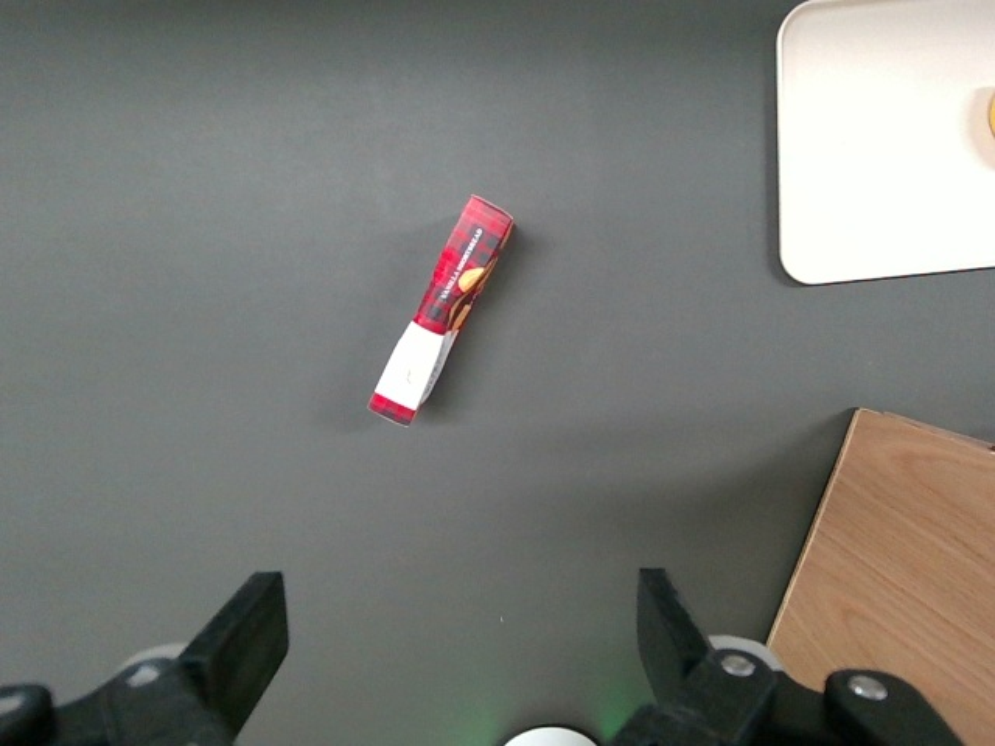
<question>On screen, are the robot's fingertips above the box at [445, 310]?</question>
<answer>no</answer>
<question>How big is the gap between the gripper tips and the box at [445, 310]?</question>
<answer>37.6 centimeters</answer>
